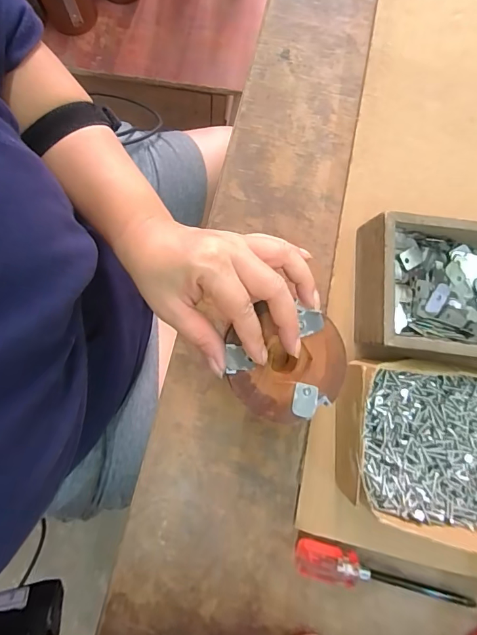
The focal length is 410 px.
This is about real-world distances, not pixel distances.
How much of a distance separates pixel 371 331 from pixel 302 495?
143mm

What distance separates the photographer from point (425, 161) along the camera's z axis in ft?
1.244

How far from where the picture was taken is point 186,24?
0.595 meters

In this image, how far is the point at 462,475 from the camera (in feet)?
1.183

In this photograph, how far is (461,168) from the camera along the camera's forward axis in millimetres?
382

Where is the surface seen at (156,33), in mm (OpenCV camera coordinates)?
(-138, -481, 591)

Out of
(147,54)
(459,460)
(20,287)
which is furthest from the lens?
(147,54)

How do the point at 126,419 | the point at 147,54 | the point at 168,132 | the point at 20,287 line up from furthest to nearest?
1. the point at 147,54
2. the point at 168,132
3. the point at 126,419
4. the point at 20,287

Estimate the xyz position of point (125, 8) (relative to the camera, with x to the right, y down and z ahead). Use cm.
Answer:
(-19.5, -53.6, 59.2)

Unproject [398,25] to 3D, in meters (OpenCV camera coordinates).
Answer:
(0.163, -0.299, 0.374)

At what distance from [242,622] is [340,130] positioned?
1.392 ft

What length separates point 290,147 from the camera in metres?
0.384

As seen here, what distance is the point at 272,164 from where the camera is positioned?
0.382m

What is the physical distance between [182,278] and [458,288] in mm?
245

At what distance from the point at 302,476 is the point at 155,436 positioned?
0.123 m

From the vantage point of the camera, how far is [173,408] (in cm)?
37.7

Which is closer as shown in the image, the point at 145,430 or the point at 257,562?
the point at 257,562

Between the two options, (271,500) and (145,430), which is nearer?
(271,500)

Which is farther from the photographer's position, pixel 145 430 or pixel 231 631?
pixel 145 430

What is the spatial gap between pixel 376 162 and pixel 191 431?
295mm

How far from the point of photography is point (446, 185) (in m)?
0.381

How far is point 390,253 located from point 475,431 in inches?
6.20

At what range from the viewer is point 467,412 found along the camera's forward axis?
35.9 cm
